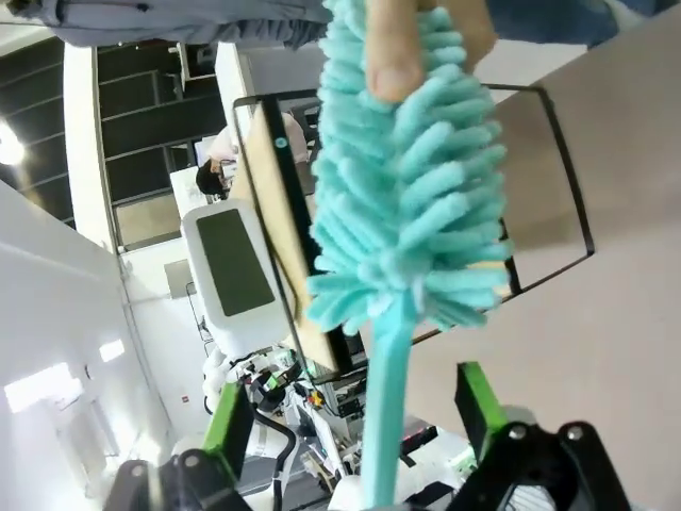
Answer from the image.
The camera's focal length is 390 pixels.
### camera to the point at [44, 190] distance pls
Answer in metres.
I'd estimate 4.810 metres.

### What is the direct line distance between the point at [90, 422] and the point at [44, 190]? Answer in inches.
Close to 168.2 inches.

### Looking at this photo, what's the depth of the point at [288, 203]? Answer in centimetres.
Approximately 26.3 centimetres.

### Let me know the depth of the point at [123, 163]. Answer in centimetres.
Estimated at 553.7 centimetres.

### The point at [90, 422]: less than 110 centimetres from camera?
nope

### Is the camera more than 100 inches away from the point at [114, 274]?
yep

